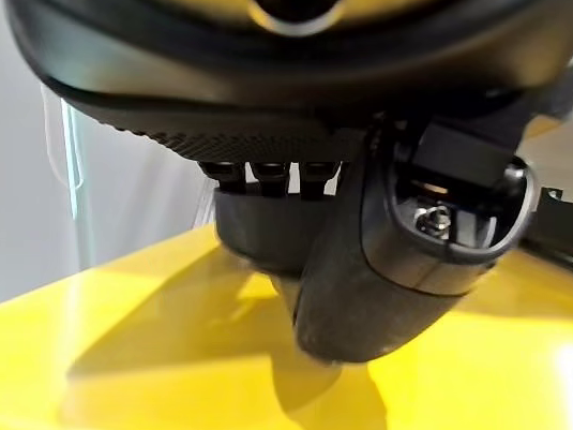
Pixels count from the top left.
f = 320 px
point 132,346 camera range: 4.7 inches
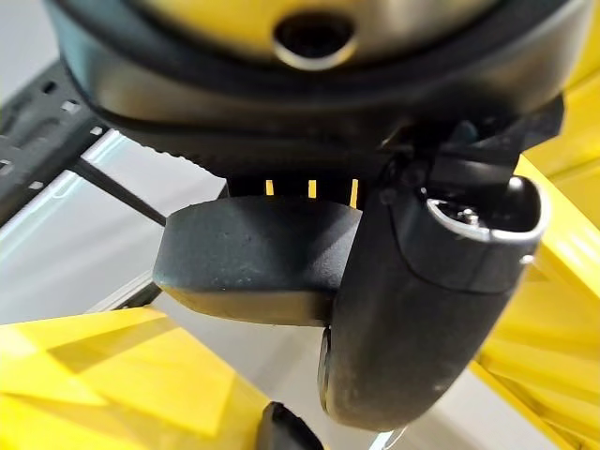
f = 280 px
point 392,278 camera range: 2.4 inches
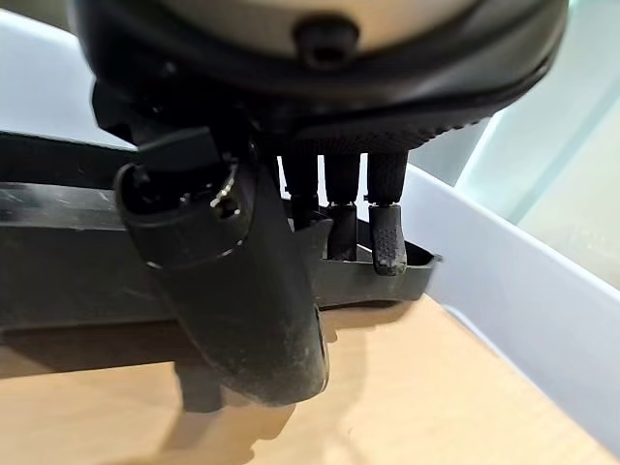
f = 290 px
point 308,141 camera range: 2.8 inches
